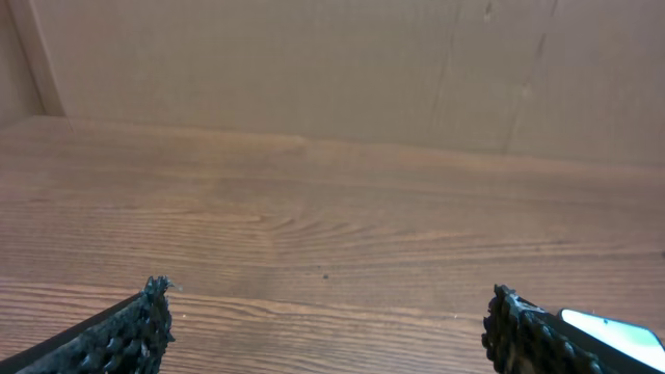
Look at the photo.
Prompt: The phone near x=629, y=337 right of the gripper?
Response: Yes.

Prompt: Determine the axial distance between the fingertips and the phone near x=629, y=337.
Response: Approx. 12.9 cm.

